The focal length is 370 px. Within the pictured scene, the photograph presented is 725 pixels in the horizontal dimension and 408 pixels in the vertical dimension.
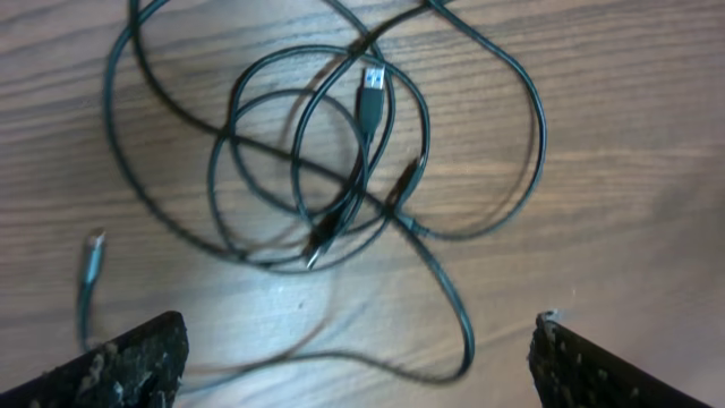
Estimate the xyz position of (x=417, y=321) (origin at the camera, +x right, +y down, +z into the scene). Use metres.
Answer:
(0.046, 0.101, 0.318)

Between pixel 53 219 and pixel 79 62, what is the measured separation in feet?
0.30

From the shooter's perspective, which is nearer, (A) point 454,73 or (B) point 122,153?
(B) point 122,153

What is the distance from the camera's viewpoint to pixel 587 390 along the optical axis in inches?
2.87

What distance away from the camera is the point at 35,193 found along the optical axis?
210mm

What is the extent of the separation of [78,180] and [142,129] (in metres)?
0.05

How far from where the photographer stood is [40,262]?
22.1 cm

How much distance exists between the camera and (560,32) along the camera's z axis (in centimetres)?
27.2

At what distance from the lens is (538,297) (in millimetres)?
351

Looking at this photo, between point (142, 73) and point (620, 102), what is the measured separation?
1.170 feet

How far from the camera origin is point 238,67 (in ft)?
0.72

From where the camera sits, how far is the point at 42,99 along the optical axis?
7.77 inches

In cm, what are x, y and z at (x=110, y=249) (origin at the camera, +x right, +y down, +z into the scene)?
(-16.0, 2.8, 23.0)

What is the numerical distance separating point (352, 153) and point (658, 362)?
47.0 cm

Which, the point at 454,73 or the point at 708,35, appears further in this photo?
the point at 708,35

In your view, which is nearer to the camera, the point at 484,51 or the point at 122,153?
the point at 122,153

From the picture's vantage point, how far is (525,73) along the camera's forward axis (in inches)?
10.61

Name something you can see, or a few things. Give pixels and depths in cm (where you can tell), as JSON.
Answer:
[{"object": "pale-tipped plug", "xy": [94, 255], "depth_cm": 22.8}, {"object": "cables", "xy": [341, 170]}, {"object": "USB plug", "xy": [373, 84], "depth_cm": 23.8}]
